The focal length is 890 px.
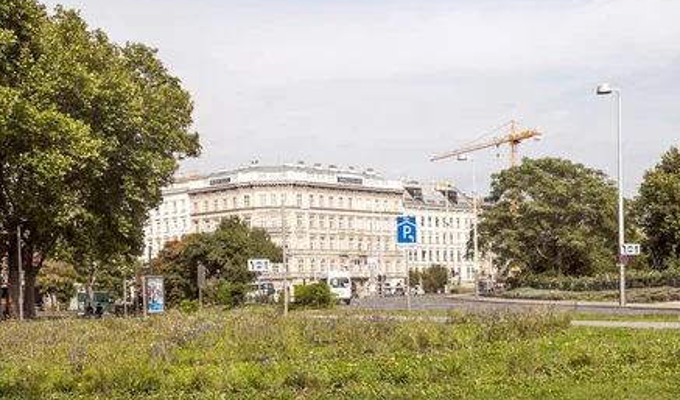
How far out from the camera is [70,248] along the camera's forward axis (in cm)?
4248

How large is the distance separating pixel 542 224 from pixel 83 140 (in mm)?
40502

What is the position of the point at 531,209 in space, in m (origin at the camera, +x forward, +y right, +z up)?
(65.29, 14.03, -0.69)

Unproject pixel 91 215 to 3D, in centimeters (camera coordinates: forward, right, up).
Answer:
(3869, -1088, -68)

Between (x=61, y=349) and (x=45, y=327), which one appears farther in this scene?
(x=45, y=327)

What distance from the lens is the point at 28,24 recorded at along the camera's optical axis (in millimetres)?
36058

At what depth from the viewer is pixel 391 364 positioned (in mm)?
13185

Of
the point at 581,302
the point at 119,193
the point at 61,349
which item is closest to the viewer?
the point at 61,349

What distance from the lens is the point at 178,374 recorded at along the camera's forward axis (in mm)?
12463

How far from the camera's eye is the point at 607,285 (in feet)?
190

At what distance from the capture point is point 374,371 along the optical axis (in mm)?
12822

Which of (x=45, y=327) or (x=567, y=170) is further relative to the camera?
(x=567, y=170)

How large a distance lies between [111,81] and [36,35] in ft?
13.3

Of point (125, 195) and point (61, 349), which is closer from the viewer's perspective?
point (61, 349)

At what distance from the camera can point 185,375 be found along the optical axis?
12324 mm

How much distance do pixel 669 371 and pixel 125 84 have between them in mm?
31587

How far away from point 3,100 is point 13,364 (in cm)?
1977

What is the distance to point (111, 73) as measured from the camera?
39552 mm

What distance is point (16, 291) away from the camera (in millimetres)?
40233

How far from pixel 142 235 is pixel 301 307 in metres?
9.62

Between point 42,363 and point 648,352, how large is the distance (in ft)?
30.4

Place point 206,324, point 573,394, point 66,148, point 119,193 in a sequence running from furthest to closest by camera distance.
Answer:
1. point 119,193
2. point 66,148
3. point 206,324
4. point 573,394

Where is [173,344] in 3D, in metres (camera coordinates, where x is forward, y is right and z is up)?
(16.79, -3.15, -2.74)
